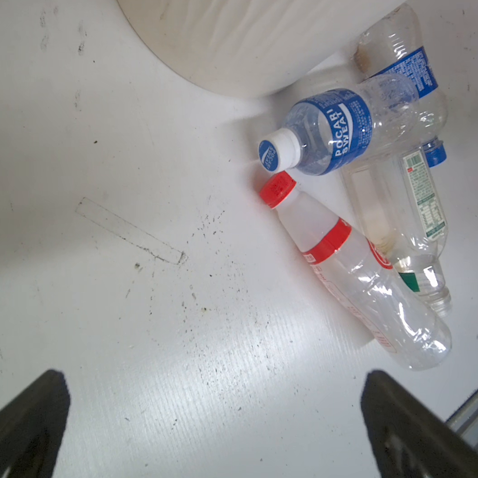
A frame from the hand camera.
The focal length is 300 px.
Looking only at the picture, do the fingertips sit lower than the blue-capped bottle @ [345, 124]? yes
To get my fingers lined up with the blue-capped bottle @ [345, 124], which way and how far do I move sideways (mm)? 101 mm to the right
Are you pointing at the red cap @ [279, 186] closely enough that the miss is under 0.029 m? no
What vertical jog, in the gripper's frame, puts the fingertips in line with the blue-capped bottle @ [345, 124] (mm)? 40 mm up
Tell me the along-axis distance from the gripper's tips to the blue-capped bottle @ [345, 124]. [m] 0.180 m
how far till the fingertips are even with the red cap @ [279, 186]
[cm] 17.1 cm
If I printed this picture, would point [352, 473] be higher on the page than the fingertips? no
